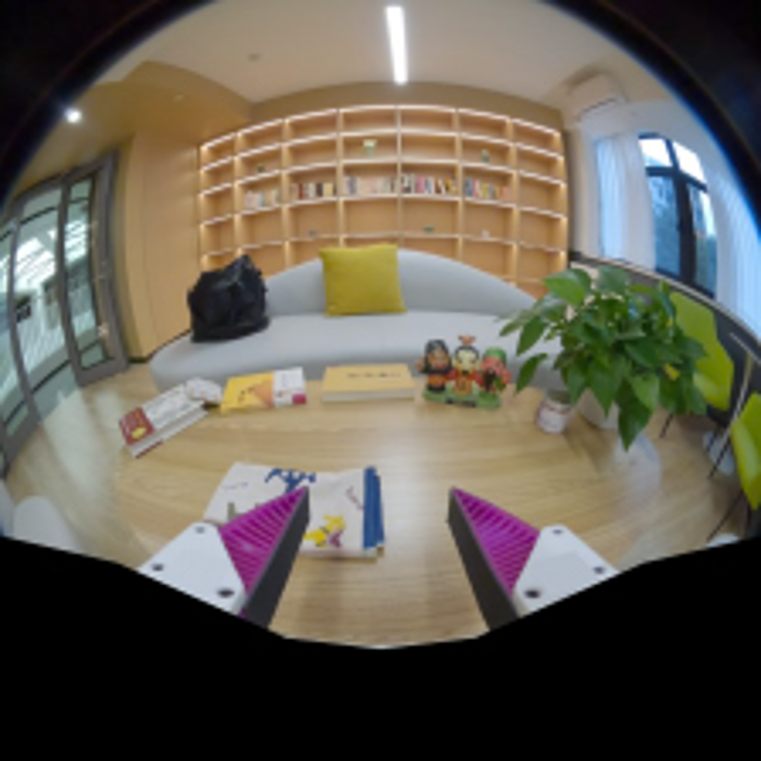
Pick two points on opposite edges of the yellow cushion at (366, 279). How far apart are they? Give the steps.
Real span ≈ 34.4 cm
Opposite edges: (326, 283), (394, 277)
Span in pixels = √((394 - 326)² + (283 - 277)²) = 68 px
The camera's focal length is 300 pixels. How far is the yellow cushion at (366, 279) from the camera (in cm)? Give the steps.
Distance = focal length × real span / span in pixels = 300 × 34.4 / 68 = 151.8 cm
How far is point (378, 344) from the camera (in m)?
1.091
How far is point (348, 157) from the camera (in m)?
2.294
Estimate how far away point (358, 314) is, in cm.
145.9
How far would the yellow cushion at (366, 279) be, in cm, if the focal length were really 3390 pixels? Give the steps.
Distance = focal length × real span / span in pixels = 3390 × 34.4 / 68 = 1714.9 cm
